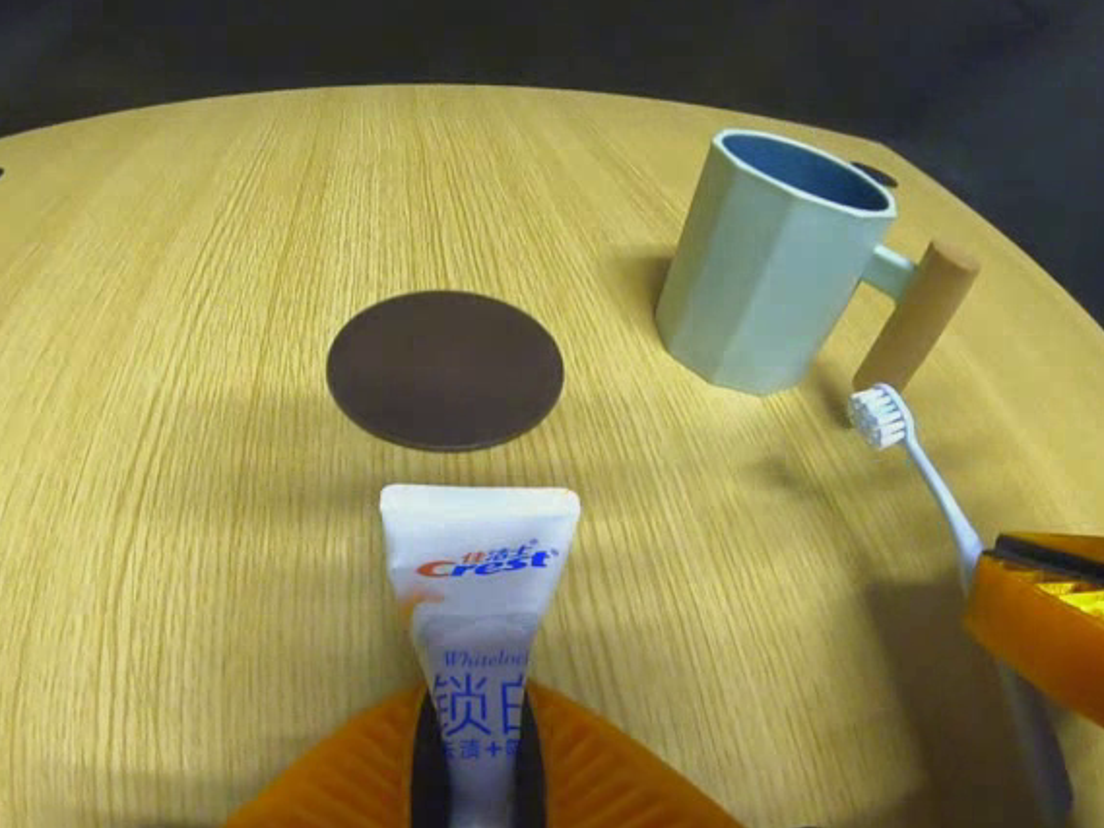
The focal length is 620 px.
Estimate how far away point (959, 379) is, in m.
0.262
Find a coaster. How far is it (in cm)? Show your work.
Location: (445, 369)
Edges: (326, 372), (563, 372)
Span in the image = 563 − 326 = 237 px
Real span ≈ 8.8 cm
Depth = focal length × real span ÷ span in the image = 620 × 8.8 ÷ 237 = 23.0 cm
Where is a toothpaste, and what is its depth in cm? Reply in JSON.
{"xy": [476, 627], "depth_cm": 13.3}
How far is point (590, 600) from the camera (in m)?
0.170
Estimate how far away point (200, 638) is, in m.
0.151
